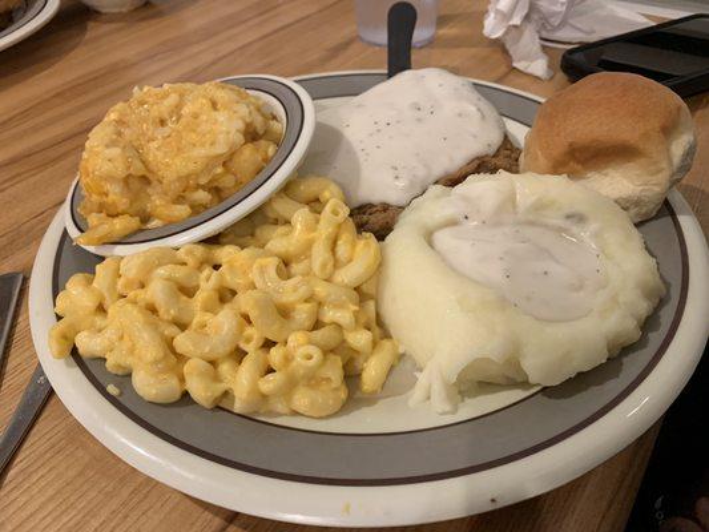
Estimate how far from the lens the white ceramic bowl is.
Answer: 0.403 meters
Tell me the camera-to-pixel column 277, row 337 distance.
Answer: 0.368 meters
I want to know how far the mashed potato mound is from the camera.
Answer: 0.353 meters
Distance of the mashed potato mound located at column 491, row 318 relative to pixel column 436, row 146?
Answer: 0.119 meters
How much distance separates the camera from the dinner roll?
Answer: 0.402 meters
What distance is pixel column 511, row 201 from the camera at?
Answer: 0.394 meters
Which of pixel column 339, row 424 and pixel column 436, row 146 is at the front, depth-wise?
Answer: pixel column 339, row 424
